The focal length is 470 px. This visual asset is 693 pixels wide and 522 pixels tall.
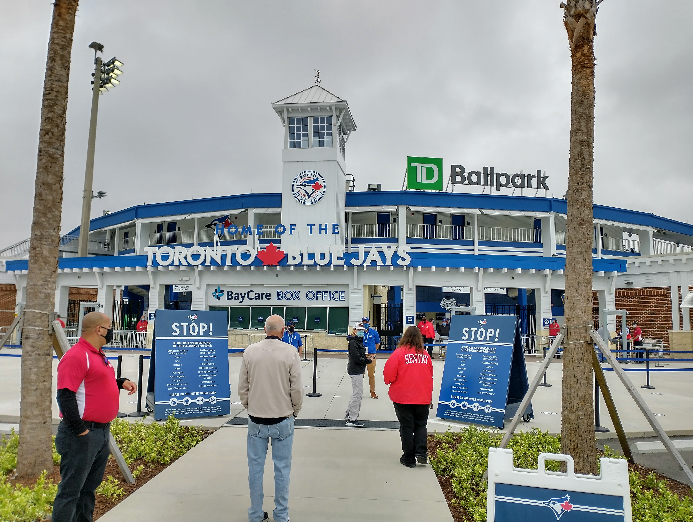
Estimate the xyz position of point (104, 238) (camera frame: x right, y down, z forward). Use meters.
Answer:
(-21.62, -1.99, 42.28)

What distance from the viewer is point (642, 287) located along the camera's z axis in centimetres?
3023

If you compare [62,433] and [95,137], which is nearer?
[62,433]

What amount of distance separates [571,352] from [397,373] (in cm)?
215

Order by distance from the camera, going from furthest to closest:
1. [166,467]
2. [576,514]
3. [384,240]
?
[384,240]
[166,467]
[576,514]

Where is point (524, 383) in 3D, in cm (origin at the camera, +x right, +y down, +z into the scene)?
(316, 218, 840)

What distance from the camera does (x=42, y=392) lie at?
5.41 m

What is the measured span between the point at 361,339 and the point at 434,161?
2495 centimetres

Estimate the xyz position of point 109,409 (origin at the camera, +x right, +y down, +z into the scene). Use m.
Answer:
(-1.97, 1.23, 3.94)

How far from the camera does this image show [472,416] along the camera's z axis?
8.35 metres

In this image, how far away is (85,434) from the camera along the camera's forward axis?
3699 millimetres

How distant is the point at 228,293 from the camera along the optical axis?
26078 millimetres

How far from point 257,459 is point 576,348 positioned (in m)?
3.45

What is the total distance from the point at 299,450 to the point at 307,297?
735 inches

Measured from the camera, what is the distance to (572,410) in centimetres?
499

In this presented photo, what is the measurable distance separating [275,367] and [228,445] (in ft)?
10.2

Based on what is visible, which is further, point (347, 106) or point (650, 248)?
point (650, 248)

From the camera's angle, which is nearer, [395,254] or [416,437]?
[416,437]

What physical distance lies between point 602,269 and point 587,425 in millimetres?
23079

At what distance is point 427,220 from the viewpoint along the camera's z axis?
1265 inches

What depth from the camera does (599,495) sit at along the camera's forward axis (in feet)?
9.72

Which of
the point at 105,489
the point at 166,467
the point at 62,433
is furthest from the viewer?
the point at 166,467

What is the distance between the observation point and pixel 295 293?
1000 inches
